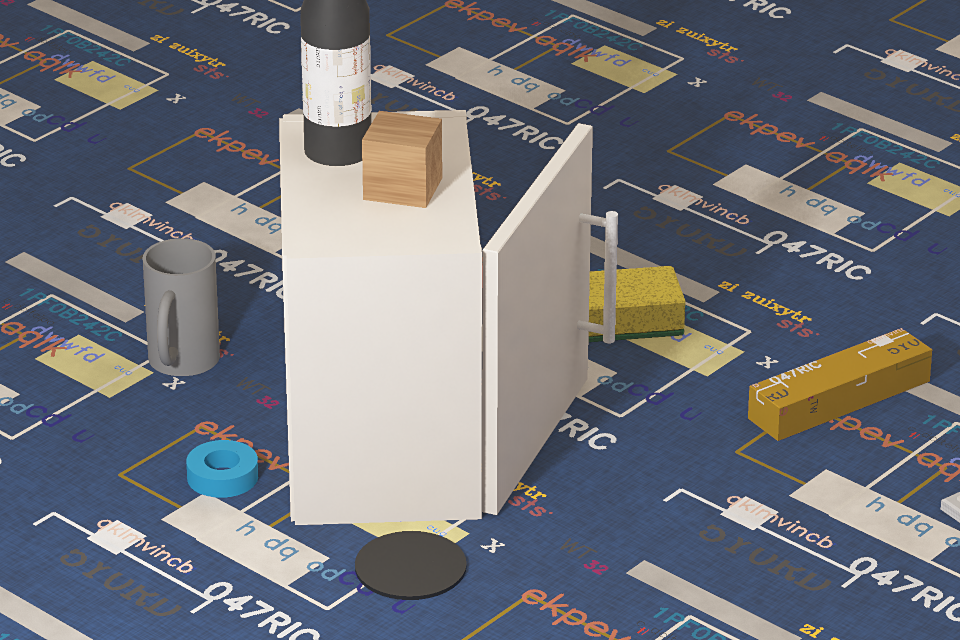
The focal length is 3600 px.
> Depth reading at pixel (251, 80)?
388 cm
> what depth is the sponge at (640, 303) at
342 cm
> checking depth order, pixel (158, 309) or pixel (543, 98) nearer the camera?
pixel (158, 309)
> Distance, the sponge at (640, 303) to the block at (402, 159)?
42 cm
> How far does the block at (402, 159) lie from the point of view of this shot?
308 cm
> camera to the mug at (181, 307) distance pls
334 cm
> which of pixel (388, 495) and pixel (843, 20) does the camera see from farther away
pixel (843, 20)
